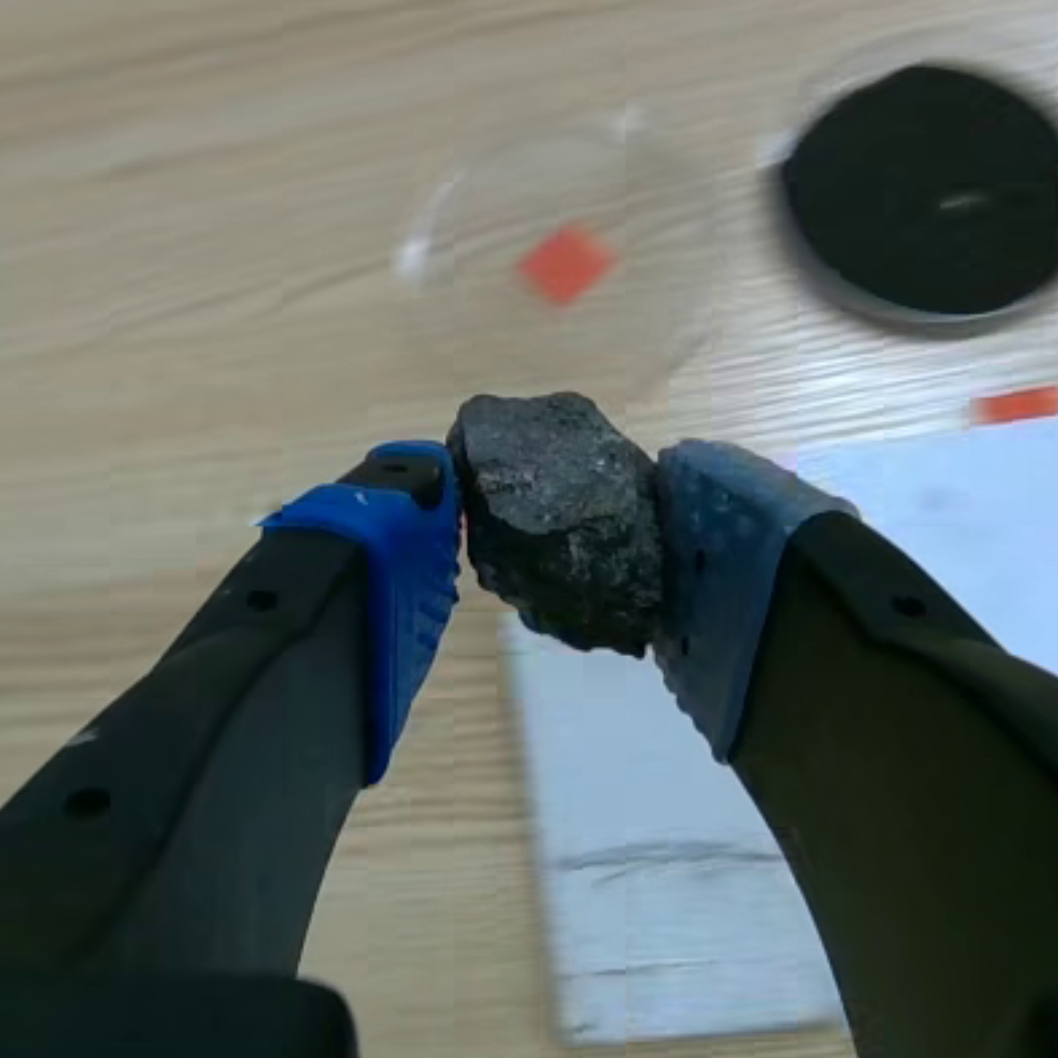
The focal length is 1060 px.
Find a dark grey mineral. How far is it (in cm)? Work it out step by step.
Pixel: (557, 490)
Edge pixels: (546, 395), (568, 644)
Size in pixels = √((568 - 546)² + (644 - 395)²) = 250 px
Physical size ≈ 3.1 cm
Depth = focal length · physical size / size in pixels = 1060 · 3.1 / 250 = 13.1 cm
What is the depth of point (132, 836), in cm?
7.0
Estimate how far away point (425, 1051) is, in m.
0.240
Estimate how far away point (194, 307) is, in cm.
31.2
